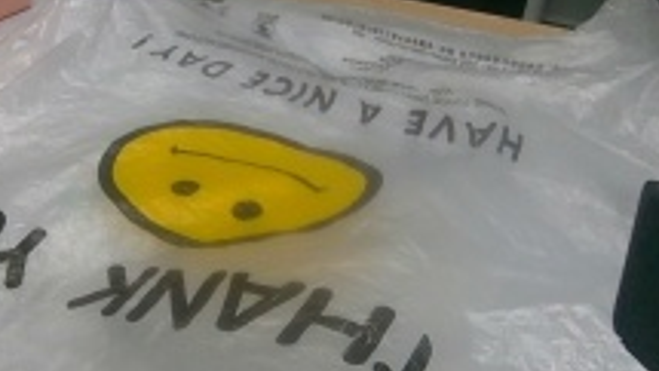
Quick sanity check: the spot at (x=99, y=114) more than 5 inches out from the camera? yes
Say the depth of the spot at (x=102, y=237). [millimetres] The spot at (x=102, y=237) has a depth from the camera of 252 millimetres.
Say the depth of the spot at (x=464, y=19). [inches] The range from the camera to the spot at (x=464, y=19) is 21 inches.
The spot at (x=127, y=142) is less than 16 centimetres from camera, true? no
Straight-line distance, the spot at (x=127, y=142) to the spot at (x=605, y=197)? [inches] As the crow flies, the spot at (x=127, y=142) to the spot at (x=605, y=197) is 8 inches.
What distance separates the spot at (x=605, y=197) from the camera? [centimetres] The spot at (x=605, y=197) appears at a camera distance of 30 centimetres.
